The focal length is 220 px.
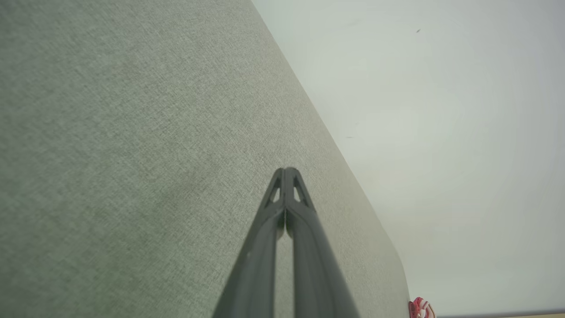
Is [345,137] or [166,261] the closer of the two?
[166,261]

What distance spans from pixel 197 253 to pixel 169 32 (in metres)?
0.191

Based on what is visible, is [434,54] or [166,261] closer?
[166,261]

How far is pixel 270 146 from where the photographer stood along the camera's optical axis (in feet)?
0.838

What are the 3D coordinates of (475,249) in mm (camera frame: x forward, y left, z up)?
(725, -675, -281)

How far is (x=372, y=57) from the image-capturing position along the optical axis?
0.533 m

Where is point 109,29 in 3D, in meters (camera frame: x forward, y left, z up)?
(0.142, 0.121, 0.098)

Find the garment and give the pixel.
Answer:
[420,309]

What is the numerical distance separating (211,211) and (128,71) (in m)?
0.115

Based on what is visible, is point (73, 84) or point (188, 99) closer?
point (73, 84)

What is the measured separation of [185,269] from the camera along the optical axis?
0.454 feet

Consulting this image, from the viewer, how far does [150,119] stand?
0.147m

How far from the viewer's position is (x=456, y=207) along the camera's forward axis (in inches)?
27.96

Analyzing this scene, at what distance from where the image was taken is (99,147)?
0.118m

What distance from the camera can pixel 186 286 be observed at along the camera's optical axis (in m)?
0.135

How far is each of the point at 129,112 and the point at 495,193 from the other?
0.931 m

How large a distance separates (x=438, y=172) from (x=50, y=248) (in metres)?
0.827

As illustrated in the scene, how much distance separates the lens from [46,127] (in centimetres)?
10.1
